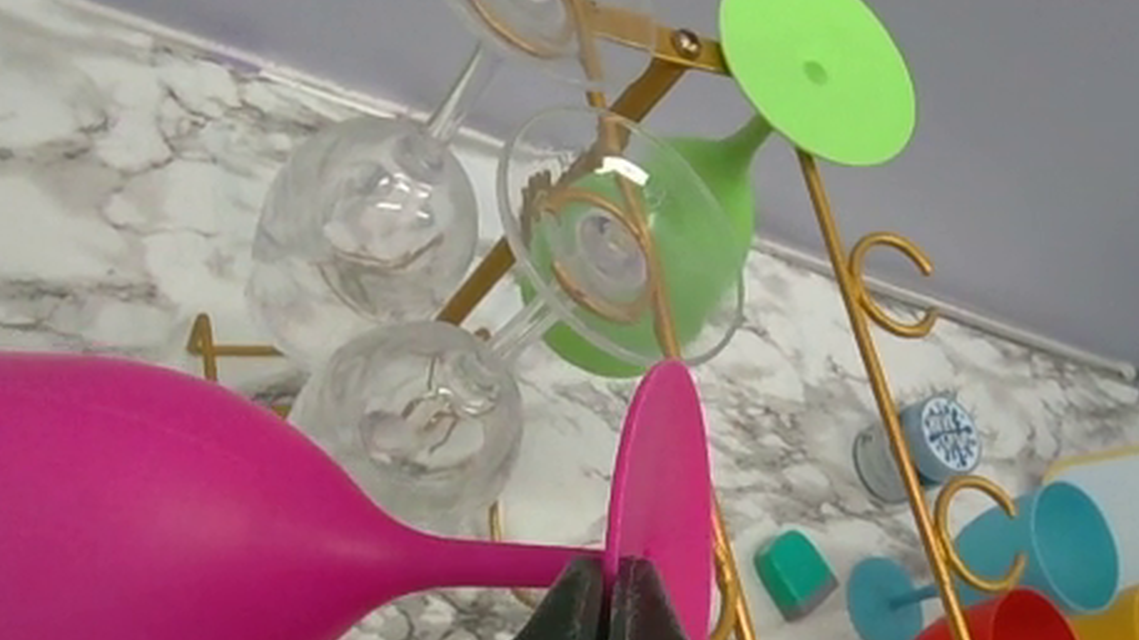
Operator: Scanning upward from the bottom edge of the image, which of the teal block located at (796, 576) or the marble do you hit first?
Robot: the teal block
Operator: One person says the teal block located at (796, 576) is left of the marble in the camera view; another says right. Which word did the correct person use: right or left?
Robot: right
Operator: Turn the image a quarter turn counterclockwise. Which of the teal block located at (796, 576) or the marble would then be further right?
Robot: the teal block
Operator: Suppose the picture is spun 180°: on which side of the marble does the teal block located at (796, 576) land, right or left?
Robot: left
